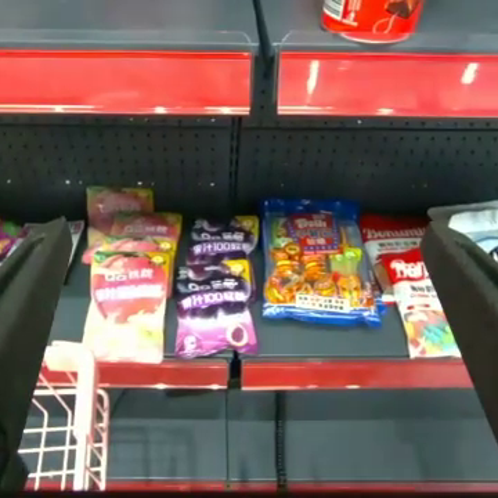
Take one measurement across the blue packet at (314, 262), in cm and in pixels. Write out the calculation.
Physical size ≈ 15.3 cm
Edges: (266, 262), (367, 262)
Apparent size = 367 - 266 = 101 px
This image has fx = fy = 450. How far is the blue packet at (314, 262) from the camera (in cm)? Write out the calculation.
Depth = focal length * physical size / apparent size = 450 * 15.3 / 101 = 68.2 cm
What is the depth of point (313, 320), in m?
0.619
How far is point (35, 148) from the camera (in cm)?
68.1
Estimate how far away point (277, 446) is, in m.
0.895
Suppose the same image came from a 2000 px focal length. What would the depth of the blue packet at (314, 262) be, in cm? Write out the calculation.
Depth = focal length * physical size / apparent size = 2000 * 15.3 / 101 = 303.0 cm
